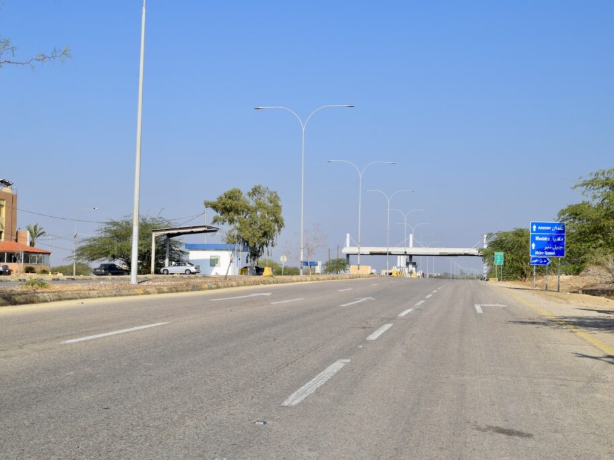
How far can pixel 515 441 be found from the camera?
503cm

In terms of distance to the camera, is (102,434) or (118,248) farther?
(118,248)

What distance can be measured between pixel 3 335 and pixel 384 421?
6503mm

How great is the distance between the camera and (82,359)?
759 cm

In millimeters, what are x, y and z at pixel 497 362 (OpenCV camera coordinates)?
(2593, 1812, 8719)

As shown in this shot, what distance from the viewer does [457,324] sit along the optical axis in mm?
13952

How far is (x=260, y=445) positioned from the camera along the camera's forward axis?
4645 mm

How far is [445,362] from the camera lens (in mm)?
8642

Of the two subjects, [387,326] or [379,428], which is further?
[387,326]

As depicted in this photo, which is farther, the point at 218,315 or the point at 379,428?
the point at 218,315

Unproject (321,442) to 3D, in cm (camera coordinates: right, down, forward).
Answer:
(11, 160, 478)

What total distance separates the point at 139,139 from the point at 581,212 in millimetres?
26237

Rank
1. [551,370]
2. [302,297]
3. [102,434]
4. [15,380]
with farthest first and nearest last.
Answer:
[302,297] → [551,370] → [15,380] → [102,434]

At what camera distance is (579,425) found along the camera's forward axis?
18.2 feet

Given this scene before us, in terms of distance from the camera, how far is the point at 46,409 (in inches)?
211

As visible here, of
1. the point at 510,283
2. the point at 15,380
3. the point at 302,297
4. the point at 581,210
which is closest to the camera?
the point at 15,380

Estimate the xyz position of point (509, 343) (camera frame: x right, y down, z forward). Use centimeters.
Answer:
(344, 193, 1084)

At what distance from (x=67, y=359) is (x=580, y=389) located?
5.94m

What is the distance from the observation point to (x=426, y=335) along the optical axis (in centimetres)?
1166

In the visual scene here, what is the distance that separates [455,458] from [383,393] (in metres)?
1.98

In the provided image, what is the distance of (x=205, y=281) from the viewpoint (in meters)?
32.7

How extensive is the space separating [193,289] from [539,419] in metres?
20.7

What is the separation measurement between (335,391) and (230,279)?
26.7 metres
